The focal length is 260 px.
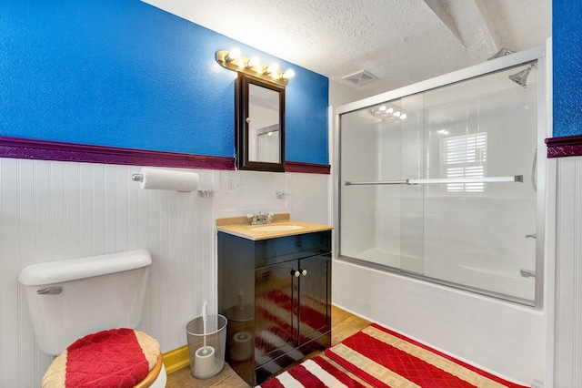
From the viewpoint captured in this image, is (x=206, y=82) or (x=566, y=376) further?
(x=206, y=82)

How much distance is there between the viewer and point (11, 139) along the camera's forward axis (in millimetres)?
1185

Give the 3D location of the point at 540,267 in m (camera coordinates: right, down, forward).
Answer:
(1.43, 0.42, 1.51)

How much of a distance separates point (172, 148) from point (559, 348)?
2.32m

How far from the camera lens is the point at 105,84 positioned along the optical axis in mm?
1428

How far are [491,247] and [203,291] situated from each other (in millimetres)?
2528

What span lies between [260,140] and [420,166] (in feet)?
4.89

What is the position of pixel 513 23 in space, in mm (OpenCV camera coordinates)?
(1537, -1179, 1826)

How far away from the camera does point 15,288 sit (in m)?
1.21

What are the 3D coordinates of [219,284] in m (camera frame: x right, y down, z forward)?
(-0.49, 0.62, 1.82)

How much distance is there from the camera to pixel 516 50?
2.19m

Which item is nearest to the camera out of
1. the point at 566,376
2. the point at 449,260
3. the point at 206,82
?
the point at 566,376

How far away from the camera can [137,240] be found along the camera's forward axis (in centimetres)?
153

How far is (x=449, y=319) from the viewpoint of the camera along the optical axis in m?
1.82

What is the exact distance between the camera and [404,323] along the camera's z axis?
206 centimetres

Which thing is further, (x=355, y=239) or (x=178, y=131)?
(x=355, y=239)

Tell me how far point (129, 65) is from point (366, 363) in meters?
2.31

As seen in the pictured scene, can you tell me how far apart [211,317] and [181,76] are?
5.29 ft

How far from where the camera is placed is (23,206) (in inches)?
48.0

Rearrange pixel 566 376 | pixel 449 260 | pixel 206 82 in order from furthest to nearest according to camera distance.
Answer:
pixel 449 260 → pixel 206 82 → pixel 566 376

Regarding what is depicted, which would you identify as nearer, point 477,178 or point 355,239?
point 477,178

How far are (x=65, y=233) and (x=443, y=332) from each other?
2.38m

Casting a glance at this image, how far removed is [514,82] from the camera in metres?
1.90
